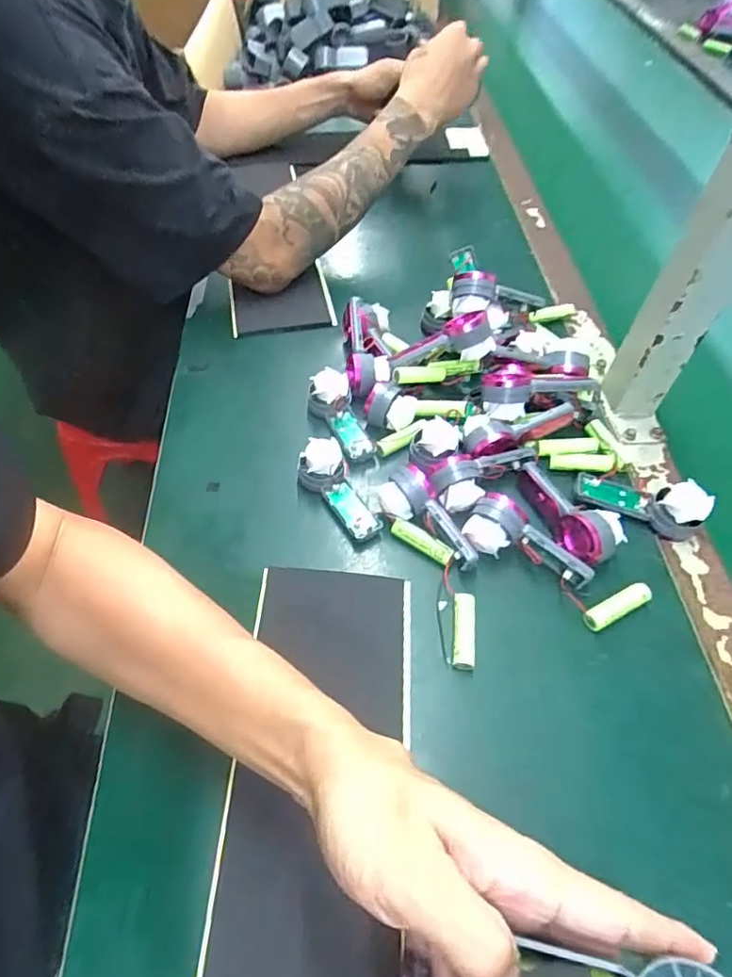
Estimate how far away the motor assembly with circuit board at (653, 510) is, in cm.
44.2
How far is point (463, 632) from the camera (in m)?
0.389
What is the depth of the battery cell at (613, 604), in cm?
40.3
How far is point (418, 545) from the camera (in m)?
0.430
